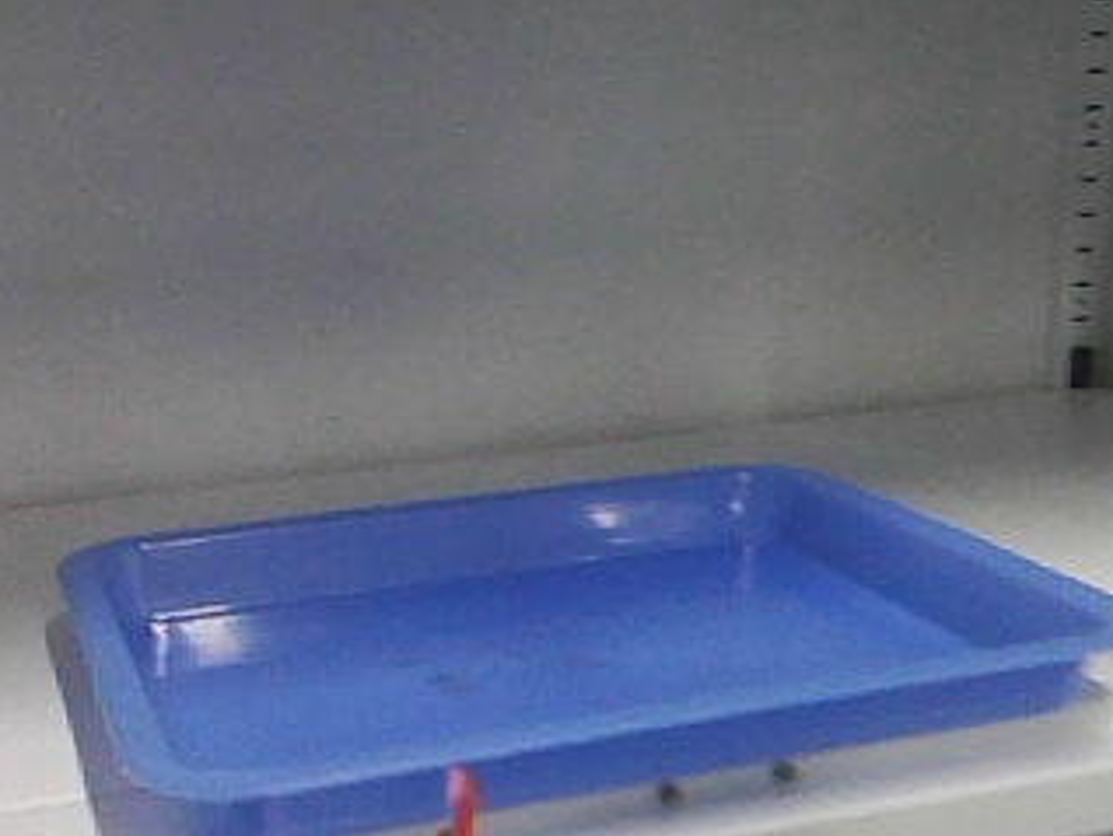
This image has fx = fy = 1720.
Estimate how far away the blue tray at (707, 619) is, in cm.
58.6
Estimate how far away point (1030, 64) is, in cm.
94.3
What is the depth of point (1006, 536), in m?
0.745
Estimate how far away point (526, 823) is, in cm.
50.0
